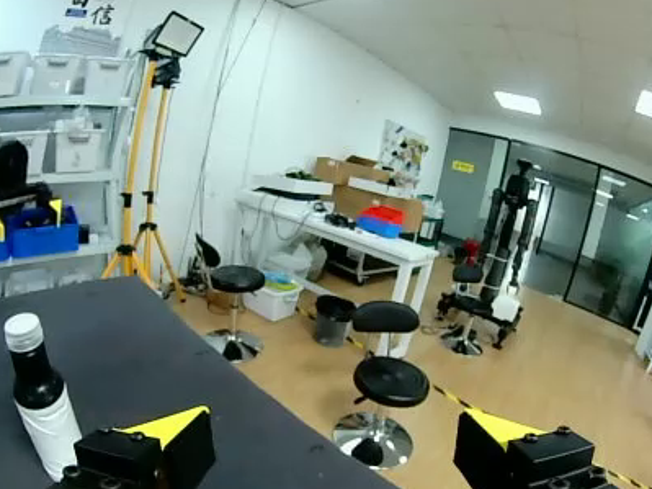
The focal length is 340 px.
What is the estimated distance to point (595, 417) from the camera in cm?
157.5

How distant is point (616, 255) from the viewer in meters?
3.696

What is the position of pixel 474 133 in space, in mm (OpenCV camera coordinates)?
(2412, -1915, 5138)

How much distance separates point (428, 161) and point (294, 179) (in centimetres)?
338.5

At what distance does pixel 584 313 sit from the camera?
12.682ft

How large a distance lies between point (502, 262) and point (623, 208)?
3038mm

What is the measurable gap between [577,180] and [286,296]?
179.27 inches

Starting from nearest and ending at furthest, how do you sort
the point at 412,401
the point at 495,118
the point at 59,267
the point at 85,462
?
the point at 85,462 → the point at 412,401 → the point at 59,267 → the point at 495,118

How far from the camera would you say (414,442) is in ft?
4.507

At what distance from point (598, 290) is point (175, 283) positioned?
210.45 inches

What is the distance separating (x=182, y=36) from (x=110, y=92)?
0.488 meters

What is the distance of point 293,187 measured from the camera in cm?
235.8

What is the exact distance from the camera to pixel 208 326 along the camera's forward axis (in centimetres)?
216.8

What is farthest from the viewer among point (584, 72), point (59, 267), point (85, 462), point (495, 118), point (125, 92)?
point (495, 118)

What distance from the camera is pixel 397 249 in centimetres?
183.1

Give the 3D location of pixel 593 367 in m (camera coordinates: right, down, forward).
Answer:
(2.461, 1.019, 2.292)

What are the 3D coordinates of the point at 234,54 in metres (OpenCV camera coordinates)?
(-0.732, -1.550, 2.411)

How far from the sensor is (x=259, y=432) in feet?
1.332

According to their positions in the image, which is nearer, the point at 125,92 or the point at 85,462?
the point at 85,462

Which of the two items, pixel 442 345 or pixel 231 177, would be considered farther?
pixel 231 177

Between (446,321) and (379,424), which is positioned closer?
(379,424)

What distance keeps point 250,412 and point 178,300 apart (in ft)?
7.358

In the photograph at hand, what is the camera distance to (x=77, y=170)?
1.454 m
